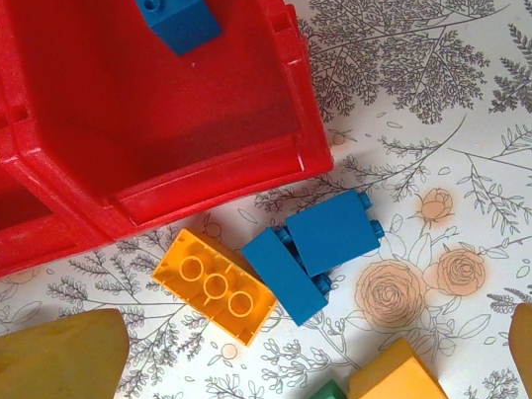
Camera directions only: what left/right, up/down and forward/back move takes the flat orange-yellow three-stud brick @ (213, 283) to the small blue square brick @ (171, 2)? Report lengths in inches. 0.8 to the left / 5.8 up / 0.4 back
Looking at the gripper camera image, is the flat orange-yellow three-stud brick @ (213, 283) narrower than 2 in? yes
